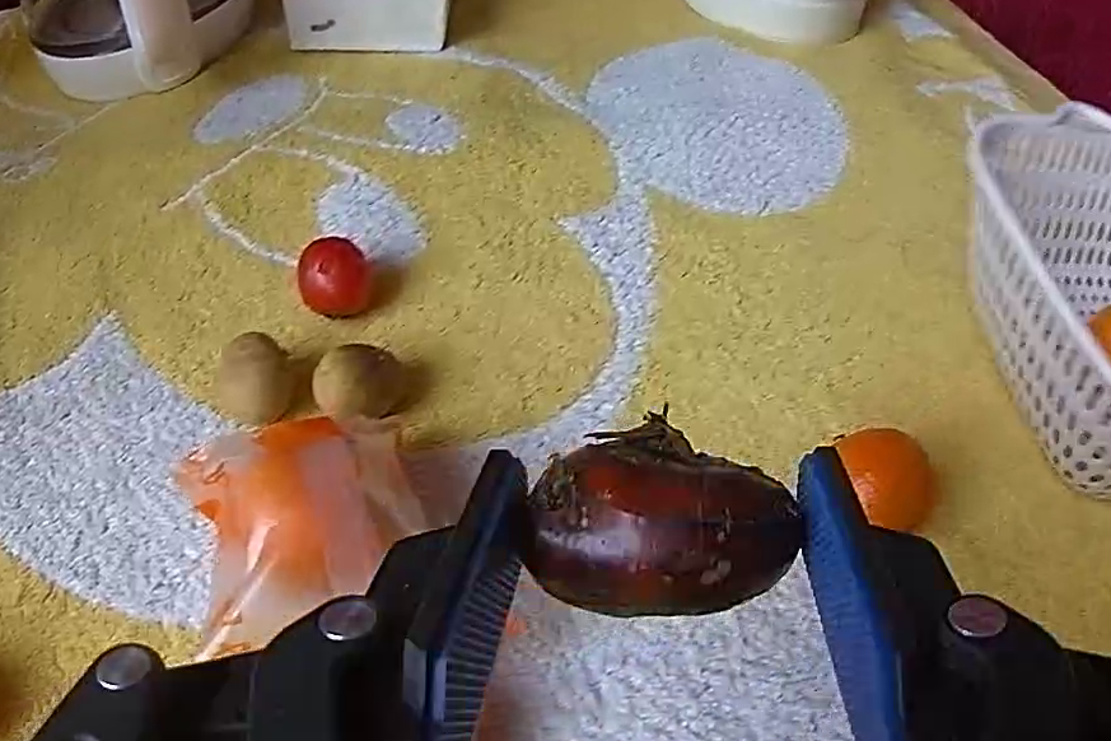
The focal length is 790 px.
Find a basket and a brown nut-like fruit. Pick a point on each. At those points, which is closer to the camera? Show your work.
Basket: at (1090, 206), depth ≈ 31.7 cm
Brown nut-like fruit: at (644, 522), depth ≈ 9.7 cm
Comparison: 9.7 < 31.7
Closer to the camera: brown nut-like fruit
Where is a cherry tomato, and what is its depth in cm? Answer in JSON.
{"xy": [334, 275], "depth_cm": 25.5}
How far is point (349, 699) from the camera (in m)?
0.064
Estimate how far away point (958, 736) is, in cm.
6.2
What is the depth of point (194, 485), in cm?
18.0
